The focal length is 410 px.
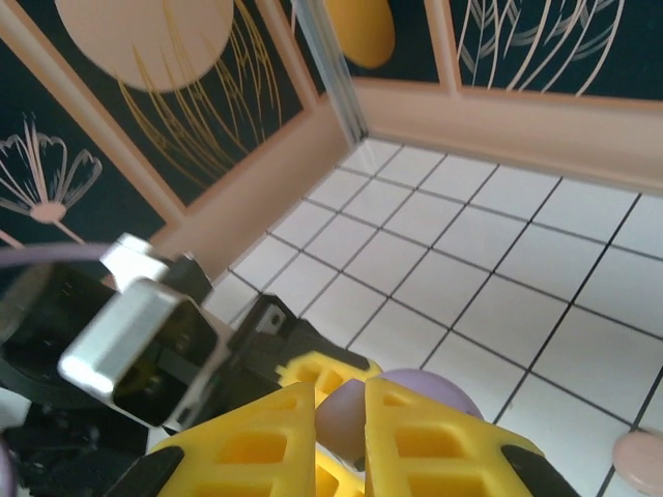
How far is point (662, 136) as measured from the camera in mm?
502

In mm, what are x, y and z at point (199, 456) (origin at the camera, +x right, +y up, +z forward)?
(-20, -31, 61)

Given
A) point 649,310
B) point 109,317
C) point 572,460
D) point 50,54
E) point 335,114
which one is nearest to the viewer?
point 109,317

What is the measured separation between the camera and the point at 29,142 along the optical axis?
548 mm

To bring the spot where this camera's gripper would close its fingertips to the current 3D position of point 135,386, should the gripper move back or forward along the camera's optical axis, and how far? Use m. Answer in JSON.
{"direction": "forward", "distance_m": 0.037}

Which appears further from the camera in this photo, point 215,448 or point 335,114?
point 335,114

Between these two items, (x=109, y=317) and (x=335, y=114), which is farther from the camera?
(x=335, y=114)

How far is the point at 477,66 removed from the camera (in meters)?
0.61

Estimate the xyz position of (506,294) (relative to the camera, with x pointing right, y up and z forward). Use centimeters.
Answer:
(22.0, -5.2, 51.2)

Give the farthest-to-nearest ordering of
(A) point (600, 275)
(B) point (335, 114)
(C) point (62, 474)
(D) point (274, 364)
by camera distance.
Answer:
(B) point (335, 114)
(A) point (600, 275)
(C) point (62, 474)
(D) point (274, 364)

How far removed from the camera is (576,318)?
46.0 centimetres

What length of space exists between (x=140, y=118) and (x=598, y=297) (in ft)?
2.22

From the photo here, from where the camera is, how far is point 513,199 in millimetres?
610

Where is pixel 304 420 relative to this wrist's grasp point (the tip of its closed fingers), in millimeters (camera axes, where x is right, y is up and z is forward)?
(-7, 5, -22)

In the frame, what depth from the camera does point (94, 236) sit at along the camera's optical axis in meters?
0.64

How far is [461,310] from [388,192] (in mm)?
280

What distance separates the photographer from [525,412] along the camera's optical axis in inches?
16.41

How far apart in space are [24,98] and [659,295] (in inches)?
31.64

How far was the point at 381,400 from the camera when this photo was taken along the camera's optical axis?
3.13 inches

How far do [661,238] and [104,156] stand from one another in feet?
2.50

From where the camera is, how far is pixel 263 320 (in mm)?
185

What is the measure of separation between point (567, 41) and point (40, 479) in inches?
26.07

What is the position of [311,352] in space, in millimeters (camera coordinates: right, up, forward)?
(-8, -41, 168)

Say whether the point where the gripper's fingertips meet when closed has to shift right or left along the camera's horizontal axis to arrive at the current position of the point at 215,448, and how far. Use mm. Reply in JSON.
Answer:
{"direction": "left", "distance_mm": 20}

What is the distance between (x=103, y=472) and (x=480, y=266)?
47.4 cm

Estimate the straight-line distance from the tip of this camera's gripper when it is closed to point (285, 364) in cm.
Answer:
7.7
